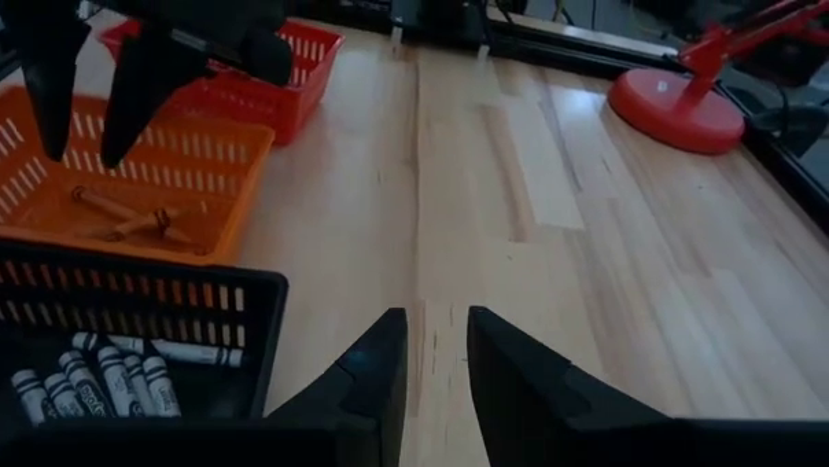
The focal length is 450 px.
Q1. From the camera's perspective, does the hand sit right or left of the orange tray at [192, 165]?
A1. right

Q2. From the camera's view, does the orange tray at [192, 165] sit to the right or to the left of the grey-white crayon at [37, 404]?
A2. right

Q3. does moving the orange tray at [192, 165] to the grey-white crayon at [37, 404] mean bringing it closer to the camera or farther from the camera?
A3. closer

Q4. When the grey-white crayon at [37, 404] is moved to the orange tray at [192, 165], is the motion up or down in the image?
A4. up

